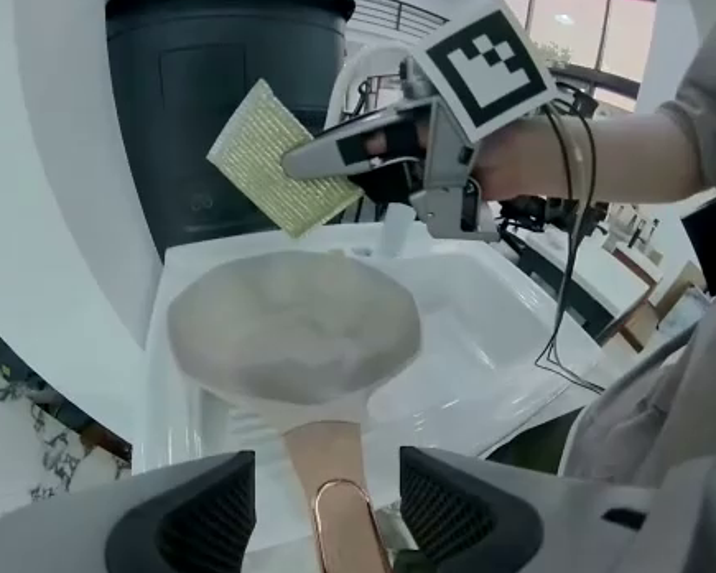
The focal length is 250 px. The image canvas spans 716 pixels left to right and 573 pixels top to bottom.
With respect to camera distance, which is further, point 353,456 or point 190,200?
point 190,200

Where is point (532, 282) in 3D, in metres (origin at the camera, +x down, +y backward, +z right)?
(-0.021, -0.491, 0.375)

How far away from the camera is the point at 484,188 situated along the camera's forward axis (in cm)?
17.9

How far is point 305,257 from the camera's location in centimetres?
40.7

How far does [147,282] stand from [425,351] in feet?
1.731

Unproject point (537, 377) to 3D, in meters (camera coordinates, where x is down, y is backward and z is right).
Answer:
(0.124, -0.315, 0.271)

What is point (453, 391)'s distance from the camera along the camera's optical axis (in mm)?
407

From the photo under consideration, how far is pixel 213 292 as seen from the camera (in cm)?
32.2

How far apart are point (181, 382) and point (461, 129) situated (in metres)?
0.329

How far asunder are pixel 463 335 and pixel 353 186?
42.5 cm

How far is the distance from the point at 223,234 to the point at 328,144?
479mm

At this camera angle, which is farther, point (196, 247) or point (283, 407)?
point (196, 247)

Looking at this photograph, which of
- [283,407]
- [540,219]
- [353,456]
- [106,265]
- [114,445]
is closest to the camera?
[353,456]

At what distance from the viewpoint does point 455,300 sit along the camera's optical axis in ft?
1.852

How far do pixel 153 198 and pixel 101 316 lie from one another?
1.035 feet

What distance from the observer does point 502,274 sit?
519 millimetres

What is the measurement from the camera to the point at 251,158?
0.198 meters

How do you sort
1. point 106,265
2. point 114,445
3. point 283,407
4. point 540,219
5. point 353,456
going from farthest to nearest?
point 540,219
point 114,445
point 106,265
point 283,407
point 353,456

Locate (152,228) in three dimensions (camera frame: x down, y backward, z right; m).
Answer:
(-0.147, -0.445, -0.441)

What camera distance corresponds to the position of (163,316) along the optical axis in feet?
0.919

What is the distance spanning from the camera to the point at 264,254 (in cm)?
39.3

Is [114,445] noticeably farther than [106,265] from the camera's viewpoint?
Yes

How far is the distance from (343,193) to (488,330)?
1.430ft
